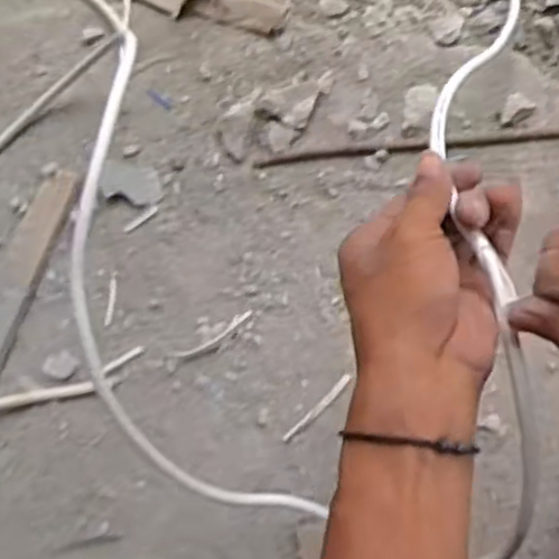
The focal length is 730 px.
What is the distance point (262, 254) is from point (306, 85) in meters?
0.154

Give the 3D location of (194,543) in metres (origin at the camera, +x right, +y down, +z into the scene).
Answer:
(-0.061, 0.200, 0.637)

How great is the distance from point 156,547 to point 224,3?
0.458 meters

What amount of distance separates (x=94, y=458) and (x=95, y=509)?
38 mm

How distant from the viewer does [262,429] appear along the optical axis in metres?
0.640

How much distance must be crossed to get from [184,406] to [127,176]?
20.2 centimetres

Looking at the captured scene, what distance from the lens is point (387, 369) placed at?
1.107 ft

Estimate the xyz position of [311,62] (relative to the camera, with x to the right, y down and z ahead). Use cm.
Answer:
(3.0, -19.8, 64.7)

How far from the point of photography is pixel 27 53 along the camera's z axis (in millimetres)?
693

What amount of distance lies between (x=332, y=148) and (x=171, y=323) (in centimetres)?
20.1

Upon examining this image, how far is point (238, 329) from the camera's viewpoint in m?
0.647

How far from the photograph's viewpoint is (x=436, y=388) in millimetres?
338

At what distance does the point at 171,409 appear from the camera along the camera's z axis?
0.655 meters

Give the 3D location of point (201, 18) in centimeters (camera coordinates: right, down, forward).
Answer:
(-7.2, -24.2, 66.3)

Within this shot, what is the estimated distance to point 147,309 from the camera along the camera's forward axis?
0.661 metres

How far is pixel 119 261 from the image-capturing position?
0.667 m

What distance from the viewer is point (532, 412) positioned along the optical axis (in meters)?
0.612

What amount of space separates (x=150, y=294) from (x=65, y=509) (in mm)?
179
